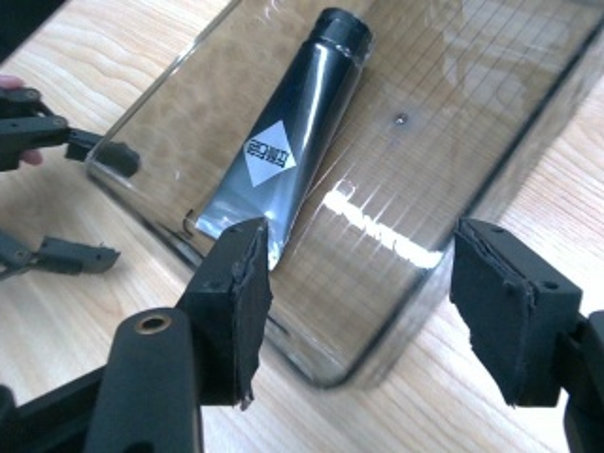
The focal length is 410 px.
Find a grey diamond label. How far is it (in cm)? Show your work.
Location: (267, 148)
Edge pixels: (248, 163), (287, 143)
Size in the image = √((287 − 248)² + (163 − 143)²) = 44 px
Real size ≈ 2.5 cm
Distance from the camera = focal length × real size ÷ size in the image = 410 × 2.5 ÷ 44 = 23.3 cm
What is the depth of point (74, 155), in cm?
26.0
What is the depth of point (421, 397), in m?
0.18
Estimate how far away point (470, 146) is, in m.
0.22
